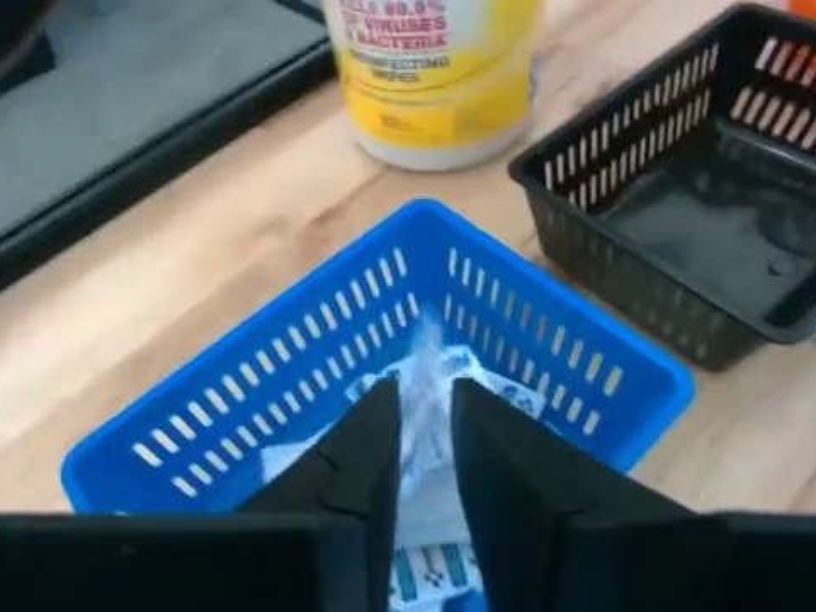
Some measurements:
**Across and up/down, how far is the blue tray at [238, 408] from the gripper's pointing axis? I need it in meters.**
It's 0.061 meters to the left and 0.046 meters down.

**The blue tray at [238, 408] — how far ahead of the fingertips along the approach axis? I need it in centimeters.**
7.9 centimeters.

